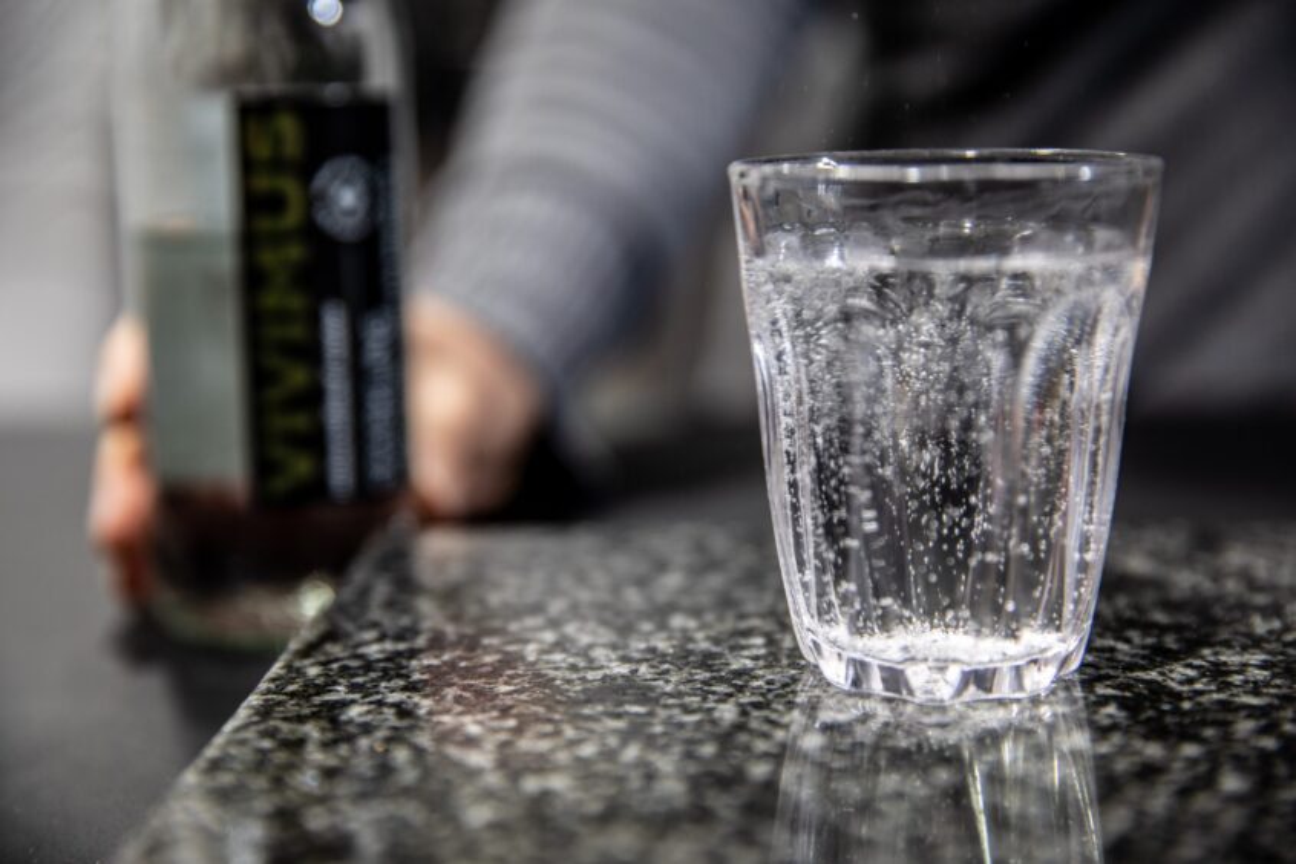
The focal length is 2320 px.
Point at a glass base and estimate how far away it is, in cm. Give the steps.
Pixel: (942, 673)
Edge pixels: (808, 657), (1074, 670)
Size in pixels = √((1074 − 808)² + (670 − 657)²) = 266 px
True size ≈ 4.7 cm
Depth = focal length × true size / size in pixels = 2320 × 4.7 / 266 = 41.0 cm
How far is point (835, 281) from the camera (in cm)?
40.5
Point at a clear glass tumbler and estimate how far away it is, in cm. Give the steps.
Pixel: (941, 403)
Edge pixels: (936, 697), (945, 155)
Size in pixels = √((945 − 936)² + (697 − 155)²) = 542 px
True size ≈ 9.5 cm
Depth = focal length × true size / size in pixels = 2320 × 9.5 / 542 = 40.7 cm
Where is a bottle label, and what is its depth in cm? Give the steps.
Pixel: (320, 301)
Edge pixels: (311, 98), (330, 500)
Size in pixels = √((330 − 311)² + (500 − 98)²) = 402 px
True size ≈ 9.6 cm
Depth = focal length × true size / size in pixels = 2320 × 9.6 / 402 = 55.4 cm
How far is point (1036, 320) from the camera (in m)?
0.402
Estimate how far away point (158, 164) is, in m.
0.569
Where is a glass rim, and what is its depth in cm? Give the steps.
Pixel: (950, 166)
Edge pixels: (729, 166), (1161, 163)
Size in pixels = √((1161 − 729)² + (166 − 163)²) = 432 px
True size ≈ 7.5 cm
Depth = focal length × true size / size in pixels = 2320 × 7.5 / 432 = 40.3 cm
